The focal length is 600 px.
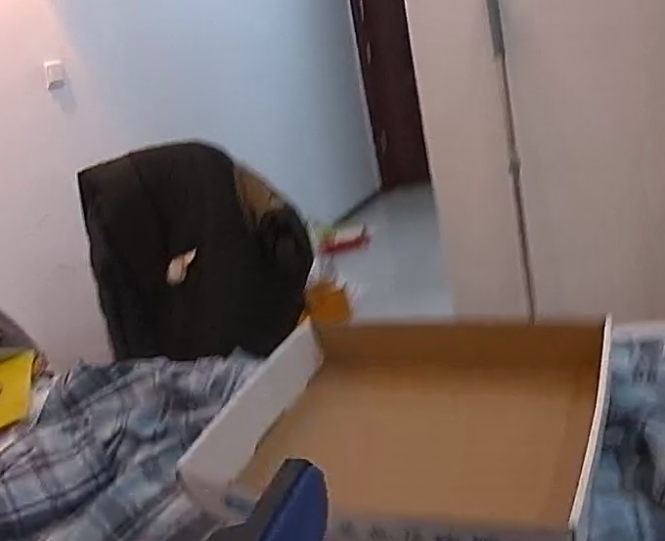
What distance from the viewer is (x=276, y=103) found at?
3.450 meters

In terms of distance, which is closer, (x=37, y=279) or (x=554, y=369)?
(x=554, y=369)

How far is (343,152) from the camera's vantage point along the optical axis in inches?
166.38

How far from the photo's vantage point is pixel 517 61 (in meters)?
1.578

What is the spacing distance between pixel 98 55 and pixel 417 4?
4.328 feet

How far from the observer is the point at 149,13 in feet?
8.058

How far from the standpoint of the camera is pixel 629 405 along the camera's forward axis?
0.338 metres

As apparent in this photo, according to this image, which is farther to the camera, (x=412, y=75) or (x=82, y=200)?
(x=412, y=75)

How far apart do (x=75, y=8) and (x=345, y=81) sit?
99.62 inches

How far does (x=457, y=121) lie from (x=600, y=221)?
1.697 ft

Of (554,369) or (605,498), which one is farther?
(554,369)

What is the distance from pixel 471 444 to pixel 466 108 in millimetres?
1480

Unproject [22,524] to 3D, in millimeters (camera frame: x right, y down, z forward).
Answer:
(-245, 175, 378)

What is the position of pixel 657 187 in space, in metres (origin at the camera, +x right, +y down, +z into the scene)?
(0.903, -0.250, 1.510)

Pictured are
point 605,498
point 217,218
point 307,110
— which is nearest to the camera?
point 605,498

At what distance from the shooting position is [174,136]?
2.644 m

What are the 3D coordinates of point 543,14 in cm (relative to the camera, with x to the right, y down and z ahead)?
(54.8, -73.0, 150.3)

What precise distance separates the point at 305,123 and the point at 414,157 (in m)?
1.124

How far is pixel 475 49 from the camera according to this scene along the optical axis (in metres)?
1.620

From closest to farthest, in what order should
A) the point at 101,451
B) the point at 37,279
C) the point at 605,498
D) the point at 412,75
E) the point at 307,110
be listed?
the point at 605,498, the point at 101,451, the point at 37,279, the point at 307,110, the point at 412,75

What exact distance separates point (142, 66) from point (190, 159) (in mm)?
1102

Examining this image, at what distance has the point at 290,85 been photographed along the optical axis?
3.601m

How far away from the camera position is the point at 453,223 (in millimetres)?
1822
